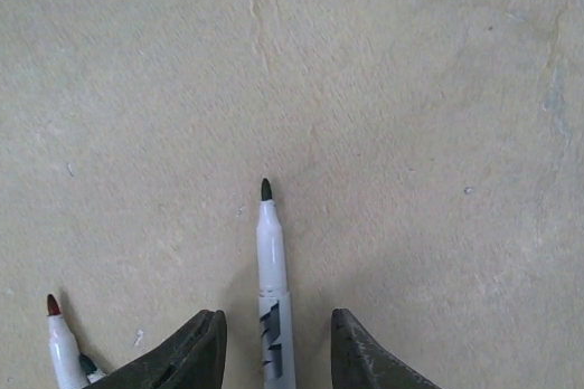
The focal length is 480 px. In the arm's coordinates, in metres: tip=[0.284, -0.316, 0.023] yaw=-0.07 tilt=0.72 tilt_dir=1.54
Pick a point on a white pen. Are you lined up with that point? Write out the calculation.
White pen: pixel (270, 252)
Spot straight below the gripper: (279, 313)
Gap right in the image ~ -0.003 m
Gap up in the image ~ 0.020 m
Image right, in the arm's axes = (cos(yaw), sin(yaw)) = (cos(-0.07), sin(-0.07)) = (0.998, -0.070)
Image up, in the arm's axes = (-sin(yaw), cos(yaw)) = (0.070, 0.998)
Move = gap right * image right + gap up * image up = -0.003 * (0.998, -0.070) + 0.020 * (0.070, 0.998) = (-0.002, 0.020) m
New position = tip + move = (0.284, -0.316) + (-0.002, 0.020) = (0.282, -0.296) m
Distance to move = sqrt((-0.002)**2 + 0.020**2) = 0.02010 m
Lined up (within 0.02 m)? 0.02010 >= 0.02, so no
